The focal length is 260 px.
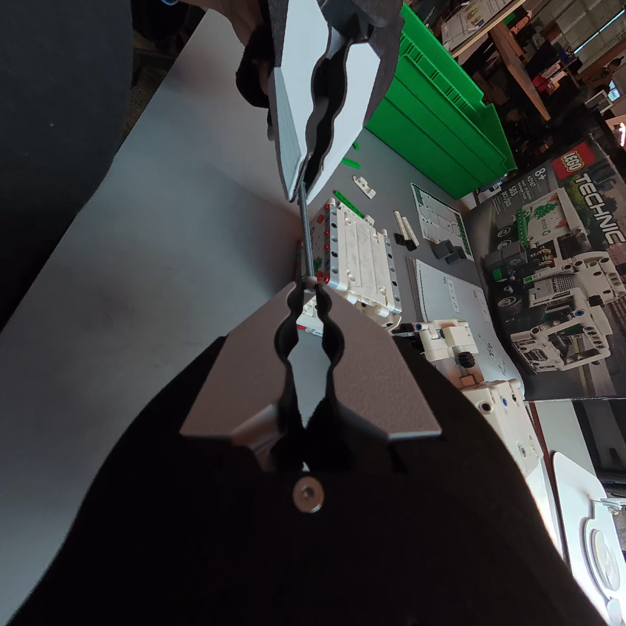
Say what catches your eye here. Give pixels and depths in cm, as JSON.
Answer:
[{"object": "small grey bush", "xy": [310, 280], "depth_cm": 14.9}, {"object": "axle", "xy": [306, 237], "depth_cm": 15.9}, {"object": "green bin", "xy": [433, 111], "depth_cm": 39.6}]

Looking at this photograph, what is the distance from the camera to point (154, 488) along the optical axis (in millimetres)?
54

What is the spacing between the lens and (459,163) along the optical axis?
0.463 metres

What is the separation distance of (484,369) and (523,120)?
485.8 cm

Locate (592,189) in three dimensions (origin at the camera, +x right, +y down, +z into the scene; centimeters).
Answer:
(38.5, -17.1, 36.2)

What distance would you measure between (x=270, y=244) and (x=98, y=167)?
131mm

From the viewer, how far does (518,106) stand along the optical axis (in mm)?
3370

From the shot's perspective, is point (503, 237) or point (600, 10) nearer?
point (503, 237)

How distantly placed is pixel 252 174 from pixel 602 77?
6.916 m

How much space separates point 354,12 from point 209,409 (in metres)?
0.222

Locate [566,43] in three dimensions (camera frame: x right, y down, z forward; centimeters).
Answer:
(429.3, -455.3, 444.3)

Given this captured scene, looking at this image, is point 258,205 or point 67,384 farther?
point 258,205

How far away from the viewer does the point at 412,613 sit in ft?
0.122

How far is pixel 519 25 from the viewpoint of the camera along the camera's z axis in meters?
4.198

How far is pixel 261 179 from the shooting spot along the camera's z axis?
0.271m

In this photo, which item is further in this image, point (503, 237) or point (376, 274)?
point (503, 237)

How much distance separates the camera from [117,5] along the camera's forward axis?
145mm

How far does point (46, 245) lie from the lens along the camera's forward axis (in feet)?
0.518
